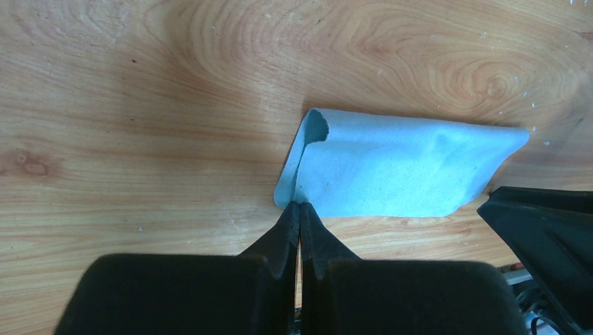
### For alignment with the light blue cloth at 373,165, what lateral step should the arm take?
Right by 37 millimetres

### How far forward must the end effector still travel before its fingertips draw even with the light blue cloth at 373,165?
19 millimetres

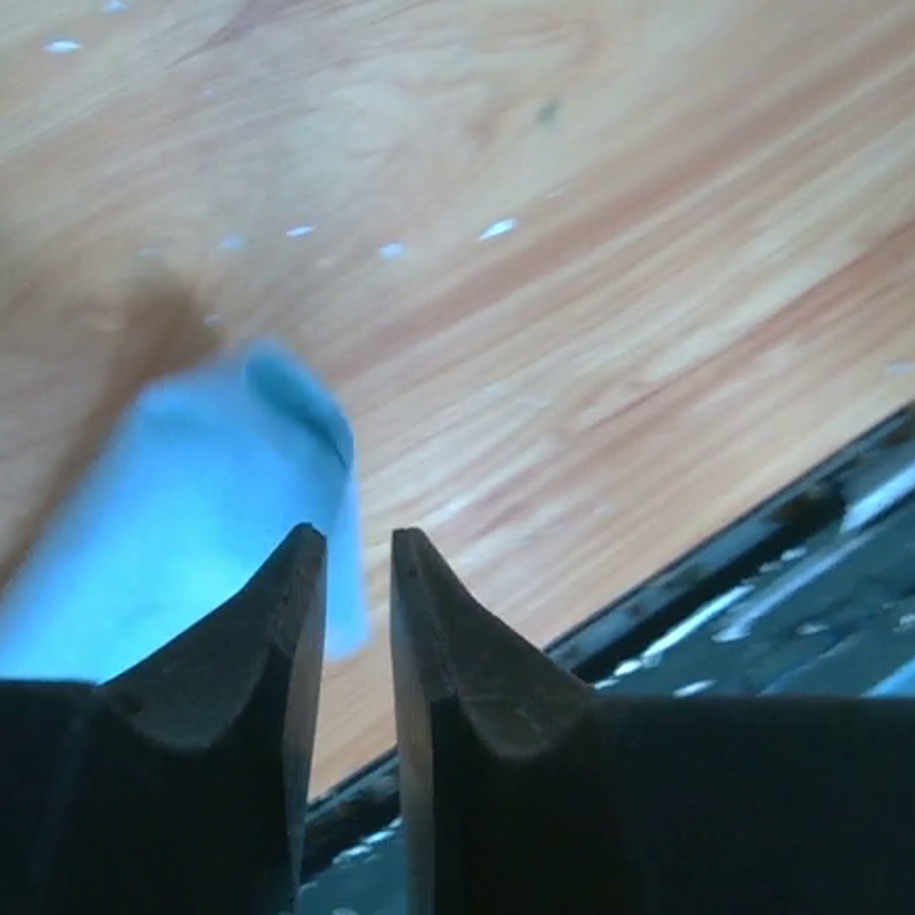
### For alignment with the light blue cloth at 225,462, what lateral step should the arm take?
Left by 28 millimetres

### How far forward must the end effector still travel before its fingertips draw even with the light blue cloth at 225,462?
32 millimetres

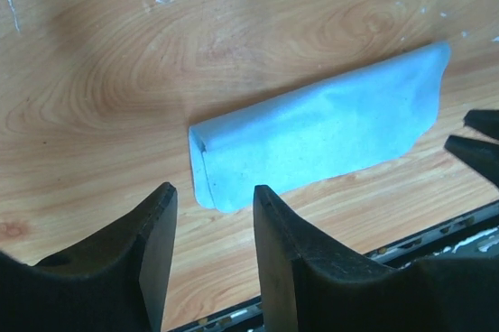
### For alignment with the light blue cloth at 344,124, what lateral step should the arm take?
Right by 68 millimetres

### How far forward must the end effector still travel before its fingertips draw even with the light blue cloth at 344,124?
61 millimetres

